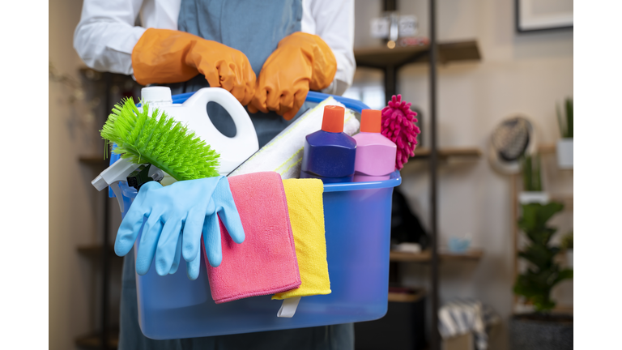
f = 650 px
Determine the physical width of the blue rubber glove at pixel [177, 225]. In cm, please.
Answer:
15 centimeters
